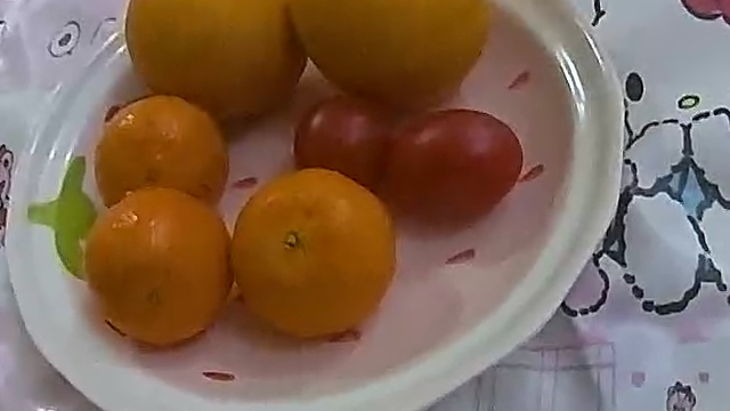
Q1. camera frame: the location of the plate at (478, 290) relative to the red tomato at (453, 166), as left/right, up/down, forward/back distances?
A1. Right: 0.6 cm; down: 3.4 cm; back: 0.2 cm.

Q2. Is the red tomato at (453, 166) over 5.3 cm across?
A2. No.

